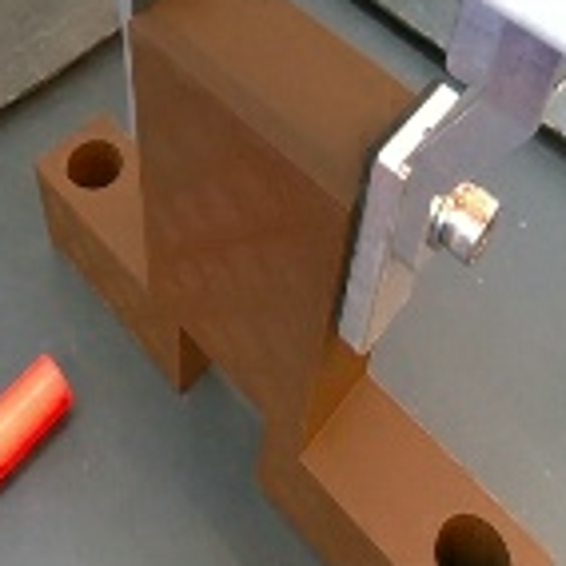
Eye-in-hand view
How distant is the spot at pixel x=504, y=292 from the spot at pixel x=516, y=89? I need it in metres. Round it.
Approximately 0.15 m
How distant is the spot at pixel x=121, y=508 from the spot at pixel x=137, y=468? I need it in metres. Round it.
Approximately 0.01 m
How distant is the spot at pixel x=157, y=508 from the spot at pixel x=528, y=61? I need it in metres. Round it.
Approximately 0.14 m
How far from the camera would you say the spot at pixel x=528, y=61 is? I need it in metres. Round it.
Approximately 0.10 m
